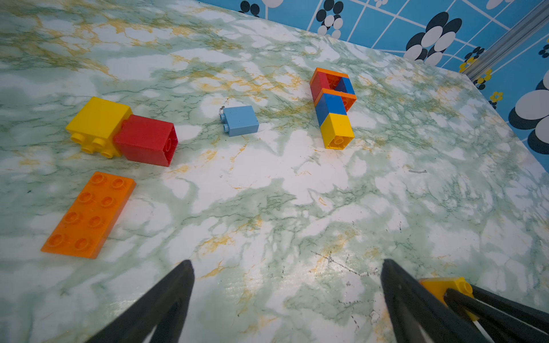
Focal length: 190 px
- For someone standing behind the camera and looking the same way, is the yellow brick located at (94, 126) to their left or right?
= left
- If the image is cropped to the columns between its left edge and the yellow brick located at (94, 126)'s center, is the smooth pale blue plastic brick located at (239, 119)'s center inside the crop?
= no
